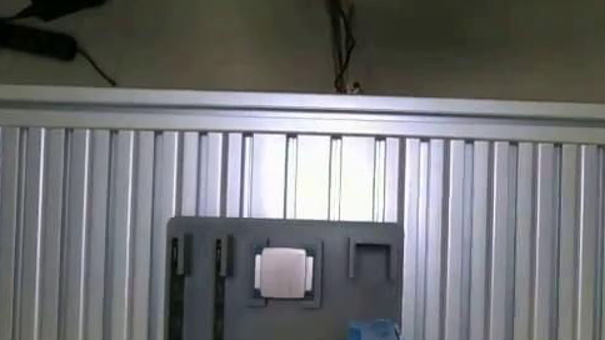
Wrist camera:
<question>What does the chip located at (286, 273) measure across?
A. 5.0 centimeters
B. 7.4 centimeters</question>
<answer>A</answer>
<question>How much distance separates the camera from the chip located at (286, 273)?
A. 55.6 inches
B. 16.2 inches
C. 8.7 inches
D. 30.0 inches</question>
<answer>B</answer>
